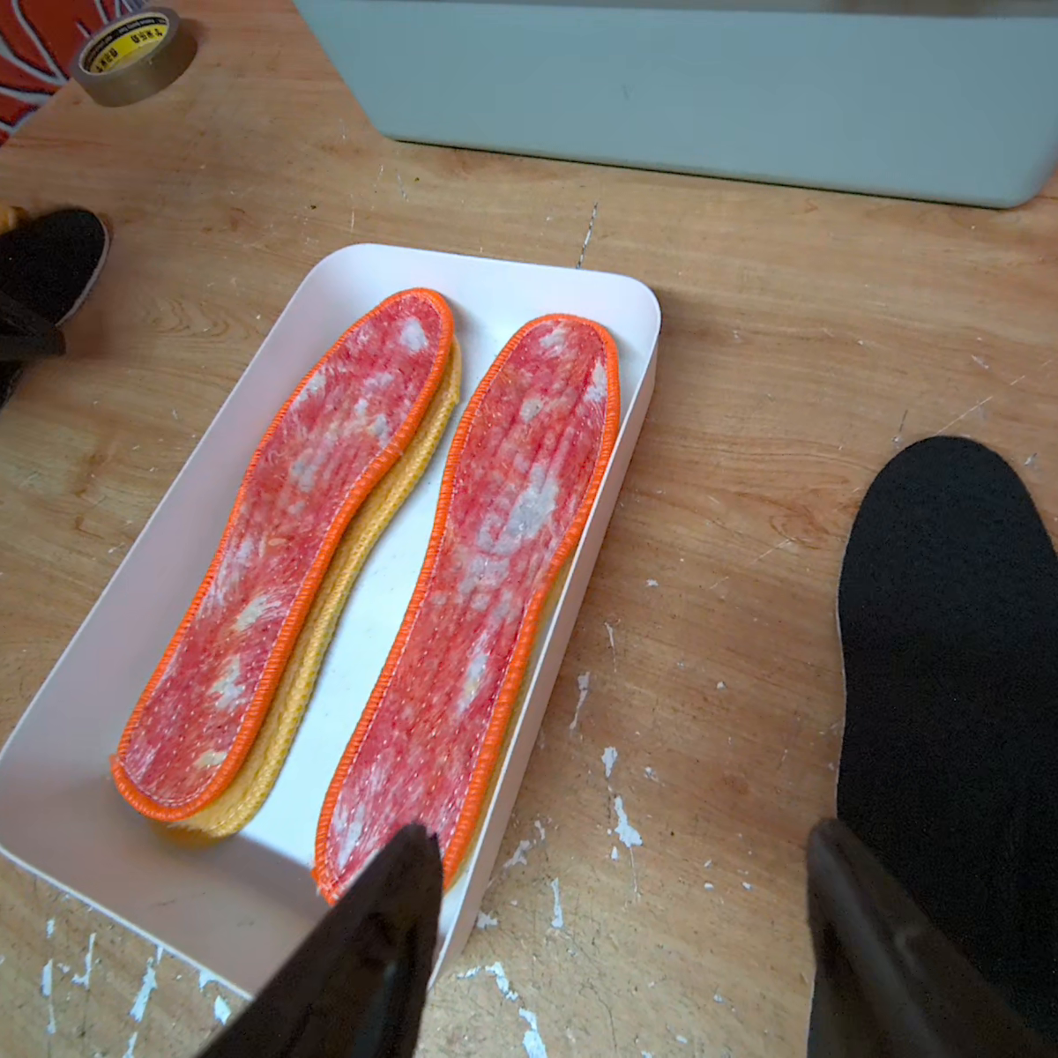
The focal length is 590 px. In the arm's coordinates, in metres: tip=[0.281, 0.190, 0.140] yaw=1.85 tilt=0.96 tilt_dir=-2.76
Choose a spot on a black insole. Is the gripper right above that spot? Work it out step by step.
Black insole: pixel (963, 648)
Where the gripper would land: (677, 855)
Offset right in the picture ~ 0.107 m
Offset up in the picture ~ 0.063 m
Picture right, in the arm's axes = (cos(yaw), sin(yaw)) = (cos(1.85), sin(1.85)) = (-0.276, 0.961)
Picture up, in the arm's axes = (-sin(yaw), cos(yaw)) = (-0.961, -0.276)
Move = offset right * picture right + offset up * picture up = 0.107 * (-0.276, 0.961) + 0.063 * (-0.961, -0.276) = (-0.090, 0.085) m
Goal = tip + move = (0.281, 0.190) + (-0.090, 0.085) = (0.191, 0.275) m
Length of the move = sqrt((-0.090)**2 + 0.085**2) = 0.124 m
Lined up (within 0.02 m)? 0.124 >= 0.02, so no
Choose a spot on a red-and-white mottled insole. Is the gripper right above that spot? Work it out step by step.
Red-and-white mottled insole: pixel (333, 443)
Where the gripper would land: (677, 855)
Offset right in the picture ~ -0.152 m
Offset up in the picture ~ 0.158 m
Picture right, in the arm's axes = (cos(yaw), sin(yaw)) = (cos(1.85), sin(1.85)) = (-0.276, 0.961)
Picture up, in the arm's axes = (-sin(yaw), cos(yaw)) = (-0.961, -0.276)
Move = offset right * picture right + offset up * picture up = -0.152 * (-0.276, 0.961) + 0.158 * (-0.961, -0.276) = (-0.110, -0.190) m
Goal = tip + move = (0.281, 0.190) + (-0.110, -0.190) = (0.171, 0.000) m
Length of the move = sqrt((-0.110)**2 + (-0.190)**2) = 0.220 m
Lined up (within 0.02 m)? 0.220 >= 0.02, so no
